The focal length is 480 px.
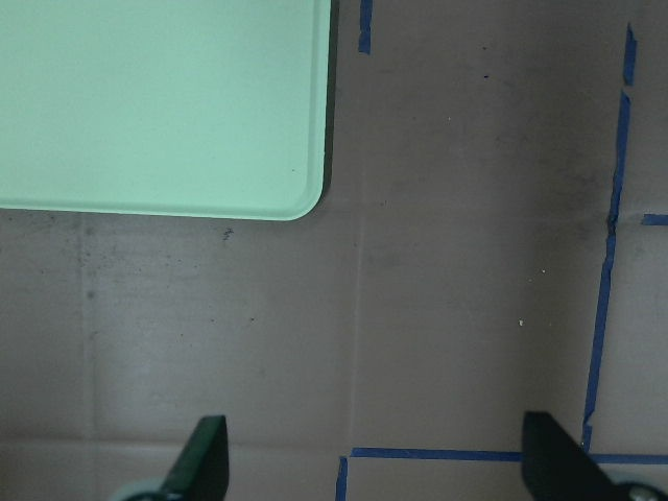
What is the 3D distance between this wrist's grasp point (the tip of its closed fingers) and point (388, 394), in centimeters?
31.4

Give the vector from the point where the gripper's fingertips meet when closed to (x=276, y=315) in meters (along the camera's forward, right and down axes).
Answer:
(0.288, -0.067, 0.001)

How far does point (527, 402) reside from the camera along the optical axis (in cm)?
46.8

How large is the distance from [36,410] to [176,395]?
133 mm

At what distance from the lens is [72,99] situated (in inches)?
16.35

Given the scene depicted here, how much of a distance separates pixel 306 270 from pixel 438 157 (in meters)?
0.157

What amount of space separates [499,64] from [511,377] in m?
0.288

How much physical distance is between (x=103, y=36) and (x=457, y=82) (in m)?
0.306

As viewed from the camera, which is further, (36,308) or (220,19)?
(36,308)

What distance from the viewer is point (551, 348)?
461mm

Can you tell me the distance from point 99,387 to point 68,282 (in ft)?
0.336

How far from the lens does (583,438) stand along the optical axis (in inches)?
18.70

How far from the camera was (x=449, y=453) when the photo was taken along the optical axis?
47.3cm

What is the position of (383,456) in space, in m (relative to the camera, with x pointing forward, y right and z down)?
(0.471, 0.047, 0.199)

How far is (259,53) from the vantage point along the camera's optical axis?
0.417 metres

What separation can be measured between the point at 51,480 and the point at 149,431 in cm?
10.7

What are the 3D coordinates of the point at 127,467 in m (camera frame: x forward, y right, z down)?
(0.462, -0.198, 0.205)

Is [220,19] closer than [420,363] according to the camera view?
Yes

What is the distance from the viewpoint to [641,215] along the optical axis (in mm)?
444

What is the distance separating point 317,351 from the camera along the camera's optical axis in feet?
1.491

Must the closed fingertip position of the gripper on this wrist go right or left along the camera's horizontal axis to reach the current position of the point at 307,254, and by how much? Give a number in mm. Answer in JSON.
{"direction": "left", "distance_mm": 38}

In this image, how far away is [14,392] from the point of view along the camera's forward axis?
45.0cm

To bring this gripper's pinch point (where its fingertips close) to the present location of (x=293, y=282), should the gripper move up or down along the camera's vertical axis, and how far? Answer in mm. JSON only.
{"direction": "up", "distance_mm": 30}

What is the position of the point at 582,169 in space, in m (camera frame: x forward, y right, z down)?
(0.437, 0.224, -0.075)
